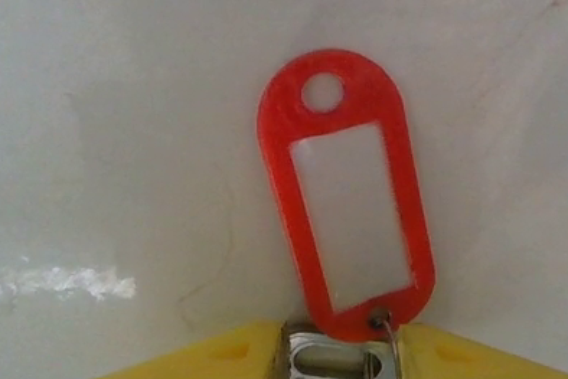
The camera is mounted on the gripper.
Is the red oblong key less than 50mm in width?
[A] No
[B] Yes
[B] Yes

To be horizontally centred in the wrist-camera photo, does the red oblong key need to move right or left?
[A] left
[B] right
[A] left

